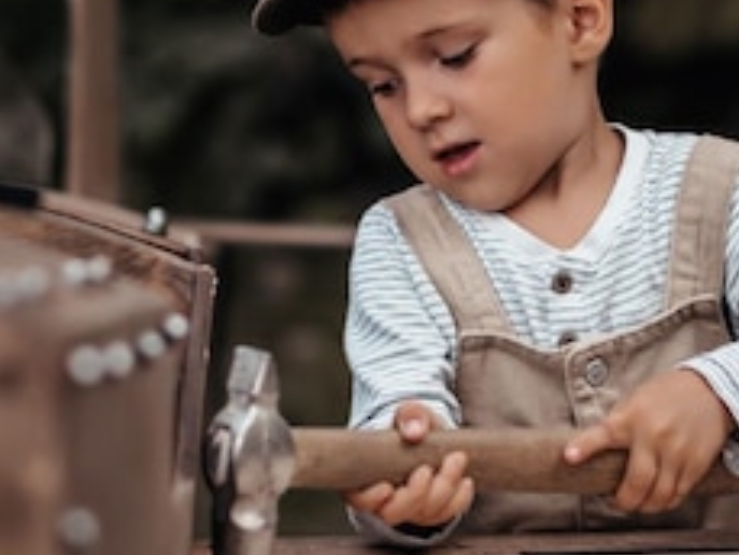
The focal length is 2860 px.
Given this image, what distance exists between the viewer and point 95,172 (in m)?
3.69

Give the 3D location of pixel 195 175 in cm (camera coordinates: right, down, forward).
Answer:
(-43, -25, 706)

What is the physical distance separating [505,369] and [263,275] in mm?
4928

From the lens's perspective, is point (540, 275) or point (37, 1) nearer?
point (540, 275)

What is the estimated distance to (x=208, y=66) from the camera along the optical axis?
7.02 meters

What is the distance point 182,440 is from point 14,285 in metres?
0.76

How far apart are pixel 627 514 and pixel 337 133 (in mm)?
4654

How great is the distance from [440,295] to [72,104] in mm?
1248

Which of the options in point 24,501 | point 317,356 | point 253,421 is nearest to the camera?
point 24,501

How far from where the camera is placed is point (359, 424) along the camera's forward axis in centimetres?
242

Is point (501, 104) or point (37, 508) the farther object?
point (501, 104)

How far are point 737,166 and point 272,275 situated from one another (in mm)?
4890

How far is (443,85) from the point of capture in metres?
2.40

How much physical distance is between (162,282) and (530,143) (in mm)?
340

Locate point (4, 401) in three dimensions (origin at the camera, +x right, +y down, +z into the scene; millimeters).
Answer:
(-193, 66, 1513)

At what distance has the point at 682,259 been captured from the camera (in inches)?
98.0

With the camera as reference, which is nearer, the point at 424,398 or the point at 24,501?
the point at 24,501

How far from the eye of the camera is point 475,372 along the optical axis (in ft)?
8.12

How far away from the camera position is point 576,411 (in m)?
2.46

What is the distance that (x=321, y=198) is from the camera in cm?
713

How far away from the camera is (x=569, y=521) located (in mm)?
2489

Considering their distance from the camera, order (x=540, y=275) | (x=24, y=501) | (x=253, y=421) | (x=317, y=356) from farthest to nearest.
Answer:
(x=317, y=356) > (x=540, y=275) > (x=253, y=421) > (x=24, y=501)

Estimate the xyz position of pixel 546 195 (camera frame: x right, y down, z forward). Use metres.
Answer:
(0.16, -0.07, 2.54)
